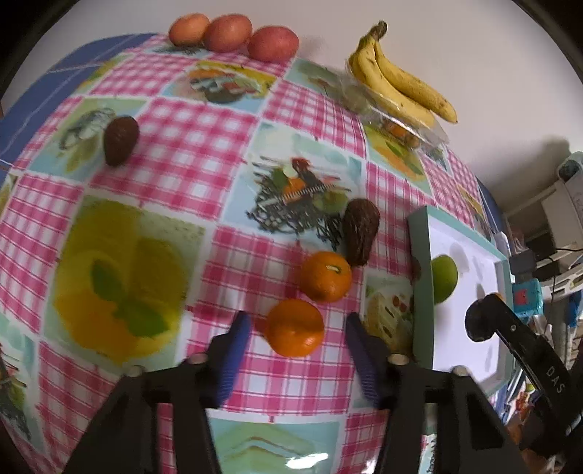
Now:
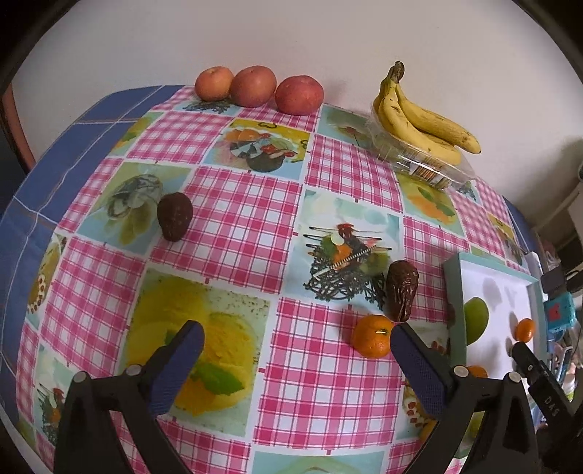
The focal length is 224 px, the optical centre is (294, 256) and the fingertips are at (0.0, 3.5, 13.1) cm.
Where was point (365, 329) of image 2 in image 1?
[314, 264]
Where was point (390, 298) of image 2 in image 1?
[345, 240]
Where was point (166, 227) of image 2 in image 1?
[109, 151]
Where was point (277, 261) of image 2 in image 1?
[220, 187]
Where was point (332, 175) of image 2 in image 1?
[293, 113]
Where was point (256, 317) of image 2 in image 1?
[189, 245]
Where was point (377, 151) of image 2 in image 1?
[346, 102]
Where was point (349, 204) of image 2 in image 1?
[308, 140]
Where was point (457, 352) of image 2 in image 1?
[422, 312]
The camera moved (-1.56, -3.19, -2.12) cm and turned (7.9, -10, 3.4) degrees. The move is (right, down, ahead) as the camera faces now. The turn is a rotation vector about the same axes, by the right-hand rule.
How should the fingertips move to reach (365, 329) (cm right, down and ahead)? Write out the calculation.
Match in image 1: (314, 264)
Lens distortion: too large to triangulate
Depth by eye ≈ 15.7 cm
Right of the camera ≈ 5.4 cm
Down from the camera ≈ 5.5 cm
Offset = (right, down, depth) − fingertips = (5.4, 5.5, 15.7) − (0.0, 3.5, 13.1) = (5.4, 2.0, 2.6) cm
Is that point where the fingertips would close? no
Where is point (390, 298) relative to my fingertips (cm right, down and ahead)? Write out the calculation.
Match in image 1: (345, 240)
Lens distortion: too large to triangulate
Depth by eye ≈ 18.4 cm
Right of the camera ≈ 8.5 cm
Down from the camera ≈ 3.8 cm
Offset = (right, down, depth) − fingertips = (8.5, 3.8, 18.4) − (0.0, 3.5, 13.1) = (8.5, 0.3, 5.3) cm
Is that point where the fingertips would close? no
